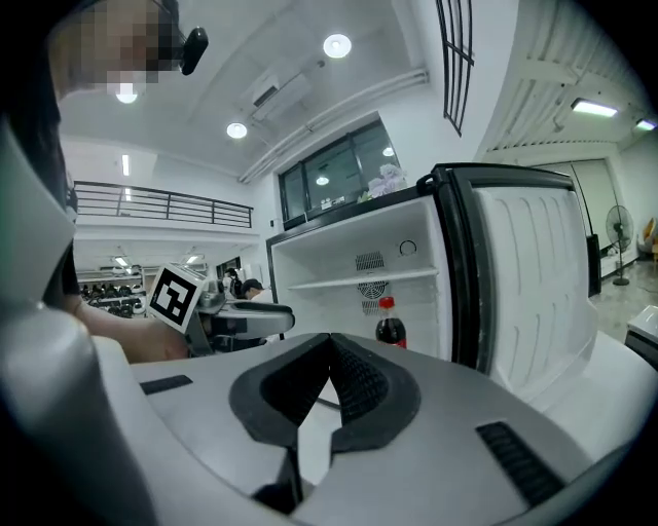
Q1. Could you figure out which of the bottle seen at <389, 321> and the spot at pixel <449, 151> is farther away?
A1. spot at pixel <449, 151>

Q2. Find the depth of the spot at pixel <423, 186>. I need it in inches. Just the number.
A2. 8.1

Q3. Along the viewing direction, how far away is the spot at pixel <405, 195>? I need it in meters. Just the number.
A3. 0.226

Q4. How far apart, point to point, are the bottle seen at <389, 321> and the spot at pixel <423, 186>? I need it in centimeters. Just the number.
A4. 24.8

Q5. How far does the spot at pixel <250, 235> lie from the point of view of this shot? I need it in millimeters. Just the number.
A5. 4517

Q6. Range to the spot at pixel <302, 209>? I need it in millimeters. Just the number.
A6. 4194

